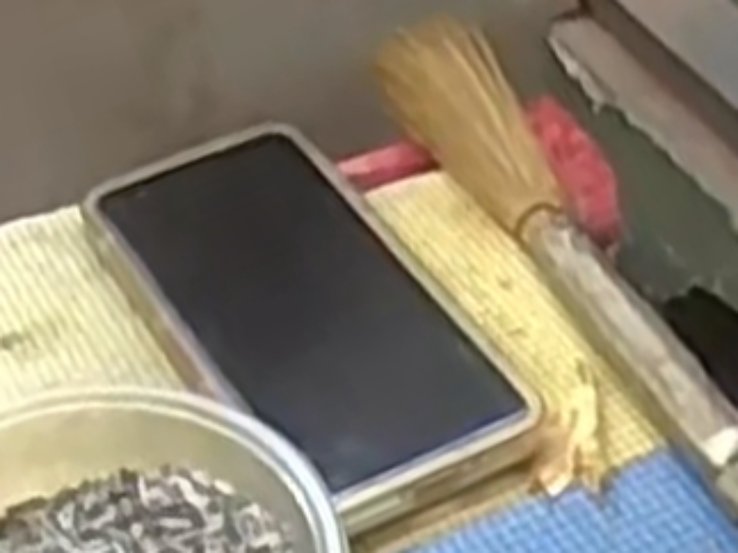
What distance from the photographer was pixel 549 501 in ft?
1.481

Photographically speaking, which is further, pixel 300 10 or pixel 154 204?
pixel 300 10

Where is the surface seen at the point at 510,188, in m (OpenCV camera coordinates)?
(0.043, -0.027, 0.527)

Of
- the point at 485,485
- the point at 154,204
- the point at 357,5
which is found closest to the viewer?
the point at 485,485

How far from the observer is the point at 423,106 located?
56.5cm

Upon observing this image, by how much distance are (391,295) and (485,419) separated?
53 millimetres

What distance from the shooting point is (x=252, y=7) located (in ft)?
2.300

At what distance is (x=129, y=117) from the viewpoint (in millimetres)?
721

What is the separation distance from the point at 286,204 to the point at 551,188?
3.20 inches

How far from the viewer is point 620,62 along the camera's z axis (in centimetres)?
48.3

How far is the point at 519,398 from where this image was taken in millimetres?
465

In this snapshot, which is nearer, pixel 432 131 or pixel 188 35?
pixel 432 131

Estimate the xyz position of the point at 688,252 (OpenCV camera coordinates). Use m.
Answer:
(0.085, -0.006, 0.462)

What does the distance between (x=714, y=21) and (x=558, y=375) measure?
0.107 metres

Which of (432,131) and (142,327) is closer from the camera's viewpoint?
(142,327)

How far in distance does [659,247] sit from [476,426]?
0.233 ft

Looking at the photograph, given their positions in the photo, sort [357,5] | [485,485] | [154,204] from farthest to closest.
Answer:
[357,5] → [154,204] → [485,485]

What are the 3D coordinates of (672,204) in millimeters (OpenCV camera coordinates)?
(81, -19, 463)

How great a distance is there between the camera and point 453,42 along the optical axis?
0.582 metres

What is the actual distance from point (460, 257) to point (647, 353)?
81 mm

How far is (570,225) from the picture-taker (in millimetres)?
513

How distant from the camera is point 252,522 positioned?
403 millimetres

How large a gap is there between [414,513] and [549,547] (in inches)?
1.39
